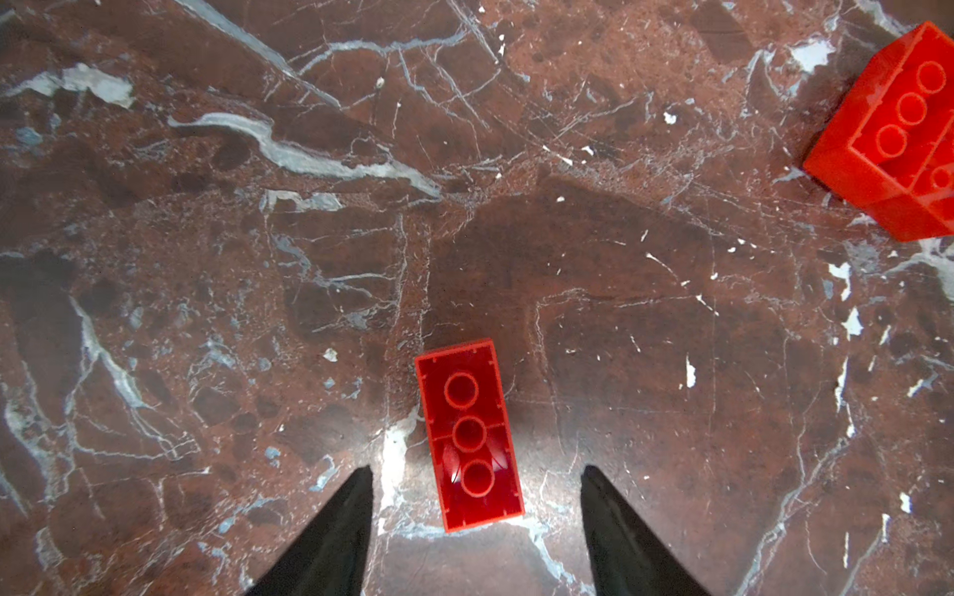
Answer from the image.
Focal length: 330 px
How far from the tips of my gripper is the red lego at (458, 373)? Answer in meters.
0.042 meters
